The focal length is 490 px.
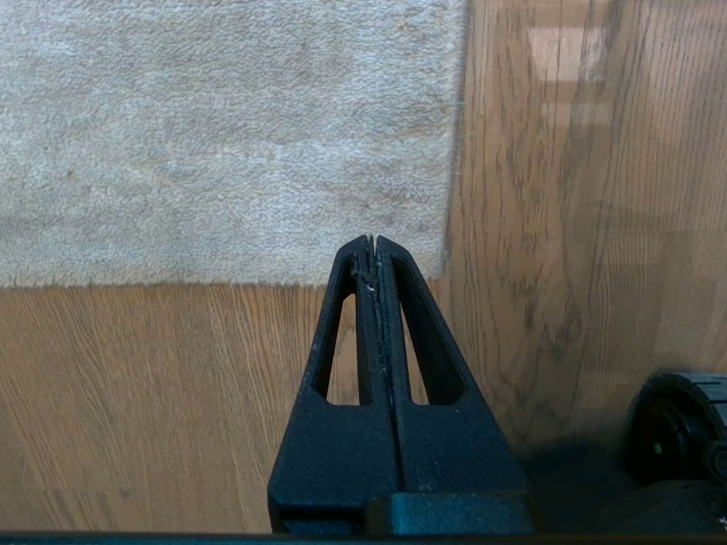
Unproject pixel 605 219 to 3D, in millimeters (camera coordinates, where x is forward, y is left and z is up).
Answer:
(465, -222, 48)

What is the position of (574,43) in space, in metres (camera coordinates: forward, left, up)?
(0.405, -0.169, 0.184)

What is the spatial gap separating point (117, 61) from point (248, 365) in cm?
31.5

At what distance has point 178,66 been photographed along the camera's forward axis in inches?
15.48

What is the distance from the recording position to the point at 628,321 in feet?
1.667

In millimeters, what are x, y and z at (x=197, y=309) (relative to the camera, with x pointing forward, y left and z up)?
(492, 173, -39)

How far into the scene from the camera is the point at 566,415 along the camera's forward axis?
55.5 cm

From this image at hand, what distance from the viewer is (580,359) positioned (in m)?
0.525

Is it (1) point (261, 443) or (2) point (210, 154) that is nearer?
(2) point (210, 154)

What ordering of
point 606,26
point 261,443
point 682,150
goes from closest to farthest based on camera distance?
1. point 606,26
2. point 682,150
3. point 261,443

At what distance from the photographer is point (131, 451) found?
1.862ft

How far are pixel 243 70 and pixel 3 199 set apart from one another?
10.39 inches

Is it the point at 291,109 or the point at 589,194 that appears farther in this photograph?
the point at 589,194

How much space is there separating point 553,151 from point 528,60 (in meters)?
0.080

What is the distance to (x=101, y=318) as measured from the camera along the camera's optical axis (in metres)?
0.496

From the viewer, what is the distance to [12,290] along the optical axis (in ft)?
1.593

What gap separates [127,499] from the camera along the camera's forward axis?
0.597m

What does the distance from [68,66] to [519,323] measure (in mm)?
477

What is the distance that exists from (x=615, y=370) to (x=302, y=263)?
0.351m

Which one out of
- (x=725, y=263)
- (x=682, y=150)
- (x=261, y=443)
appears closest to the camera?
(x=682, y=150)

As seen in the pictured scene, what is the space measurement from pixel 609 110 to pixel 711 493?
0.304 meters

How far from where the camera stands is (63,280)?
0.469m

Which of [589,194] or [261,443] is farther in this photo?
[261,443]
